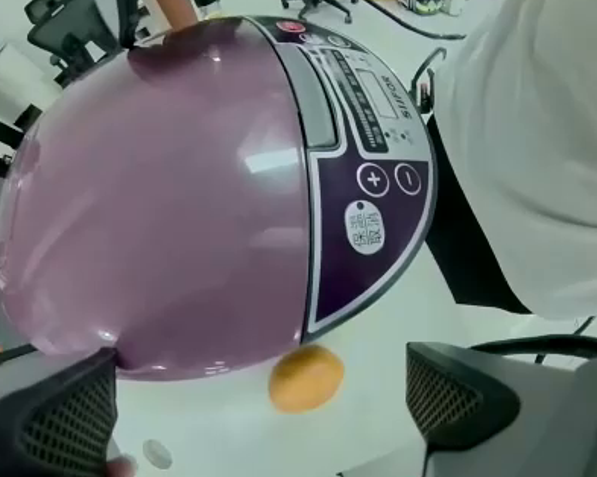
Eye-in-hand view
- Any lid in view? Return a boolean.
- true
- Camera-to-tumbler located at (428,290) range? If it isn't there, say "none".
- none
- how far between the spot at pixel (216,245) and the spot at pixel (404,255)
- about 7.9 centimetres
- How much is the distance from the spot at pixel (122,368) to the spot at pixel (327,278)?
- about 11.2 centimetres
